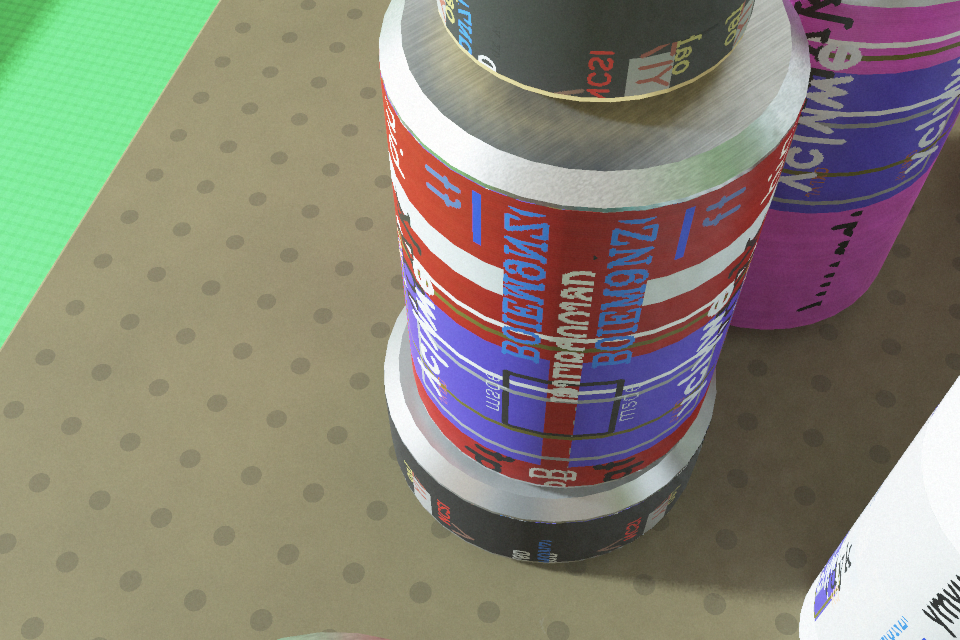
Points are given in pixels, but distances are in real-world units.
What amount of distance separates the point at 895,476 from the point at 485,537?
103 millimetres

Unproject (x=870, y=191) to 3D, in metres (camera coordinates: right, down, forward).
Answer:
(0.096, -0.031, 0.269)

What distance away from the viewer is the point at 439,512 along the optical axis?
0.281m

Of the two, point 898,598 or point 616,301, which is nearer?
point 616,301

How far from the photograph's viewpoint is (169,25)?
140.4 cm

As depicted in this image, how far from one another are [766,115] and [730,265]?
0.109ft

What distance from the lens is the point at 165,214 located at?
350 millimetres

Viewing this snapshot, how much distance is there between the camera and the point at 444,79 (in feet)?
0.588

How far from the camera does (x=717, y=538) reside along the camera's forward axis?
0.289 m

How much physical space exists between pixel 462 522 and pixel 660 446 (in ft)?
0.182

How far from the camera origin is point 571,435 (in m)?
0.232

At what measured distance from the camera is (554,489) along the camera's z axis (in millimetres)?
259

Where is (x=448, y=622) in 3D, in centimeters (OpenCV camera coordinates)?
(-0.8, 7.6, 27.7)

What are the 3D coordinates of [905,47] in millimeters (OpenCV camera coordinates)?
(88, -57, 228)

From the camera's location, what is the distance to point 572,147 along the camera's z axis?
0.171 meters

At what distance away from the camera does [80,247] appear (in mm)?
343

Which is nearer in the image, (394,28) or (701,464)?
(394,28)

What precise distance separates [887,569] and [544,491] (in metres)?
0.078

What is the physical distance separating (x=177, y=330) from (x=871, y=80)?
203 mm

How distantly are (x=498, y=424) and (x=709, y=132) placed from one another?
0.289ft

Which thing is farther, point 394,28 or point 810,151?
point 810,151

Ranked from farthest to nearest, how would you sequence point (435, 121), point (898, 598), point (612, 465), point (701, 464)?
point (701, 464)
point (612, 465)
point (898, 598)
point (435, 121)

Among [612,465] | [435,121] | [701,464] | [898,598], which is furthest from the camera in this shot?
[701,464]
